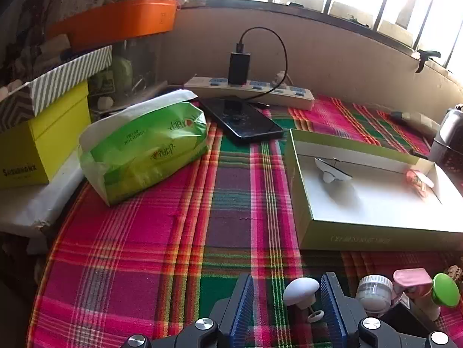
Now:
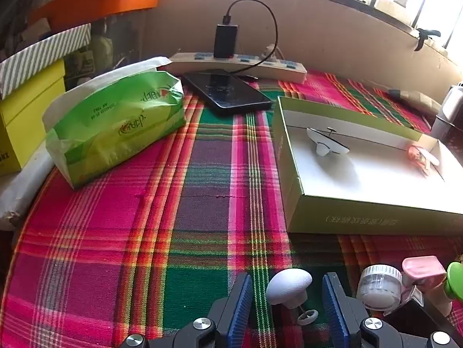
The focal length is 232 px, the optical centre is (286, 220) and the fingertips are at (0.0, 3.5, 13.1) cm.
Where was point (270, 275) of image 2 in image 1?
[286, 283]
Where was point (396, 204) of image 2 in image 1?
[393, 226]
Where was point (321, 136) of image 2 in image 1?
[328, 166]
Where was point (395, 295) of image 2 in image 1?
[386, 300]
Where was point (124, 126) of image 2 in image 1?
[155, 153]
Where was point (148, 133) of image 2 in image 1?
[177, 160]
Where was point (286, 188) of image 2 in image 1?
[298, 213]
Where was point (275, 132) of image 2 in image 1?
[287, 162]
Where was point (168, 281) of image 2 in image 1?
[202, 287]
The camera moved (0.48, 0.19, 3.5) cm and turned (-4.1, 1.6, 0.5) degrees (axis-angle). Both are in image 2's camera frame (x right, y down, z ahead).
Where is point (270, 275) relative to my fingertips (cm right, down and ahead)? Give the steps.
Same point in image 1: (286, 283)
Lens distortion: small
Corrected for the turn = (286, 283) rotated by (4.1, -1.6, -0.5) degrees = (280, 266)
Shift in x = 280 - 270 = 10 px
Pixels from centre = 280 - 286 = -6 px
Depth = (focal length * move right - pixels from centre * move ahead) / shift = (232 * 0.48 - (-6) * 3.5) / 10 = (111.36 - (-21)) / 10 = 132.36 / 10 = 13.2 cm
Right of the camera = (x - centre x) * depth / focal length = (270 - 286) * 13.2 / 232 = -0.9 cm
Down from the camera = (y - centre y) * depth / focal length = (275 - 220) * 13.2 / 232 = 3.1 cm
Offset = (right, down, depth) - fingertips = (-0.9, 3.1, 13.2) - (0.0, 3.5, 13.1) = (-0.9, -0.4, 0.1) cm
If I closed now, would that point be between the fingertips? yes
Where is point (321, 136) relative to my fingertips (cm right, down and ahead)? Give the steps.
Same point in image 1: (328, 166)
Lens distortion: too large to triangulate
Estimated depth ≈ 20.1 cm
Right of the camera ≈ 3.2 cm
Down from the camera ≈ -7.7 cm
Offset = (right, down, depth) - fingertips = (3.2, -7.7, 20.1) - (0.0, 3.5, 13.1) = (3.2, -11.2, 7.0) cm
If I closed now, would that point be between the fingertips? no
